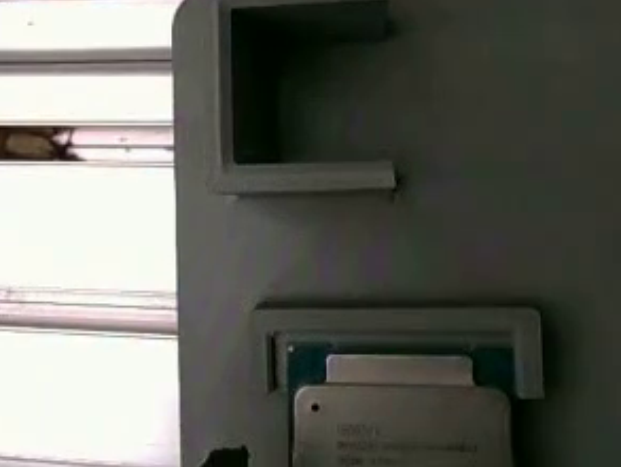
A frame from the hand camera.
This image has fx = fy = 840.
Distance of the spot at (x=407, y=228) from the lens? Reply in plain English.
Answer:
Maybe 0.171 meters.
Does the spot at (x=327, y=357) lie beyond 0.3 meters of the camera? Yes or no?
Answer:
no
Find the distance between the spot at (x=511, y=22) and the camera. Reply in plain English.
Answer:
0.168 meters or so.
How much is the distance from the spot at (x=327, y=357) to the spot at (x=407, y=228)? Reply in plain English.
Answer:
Just about 0.030 meters.
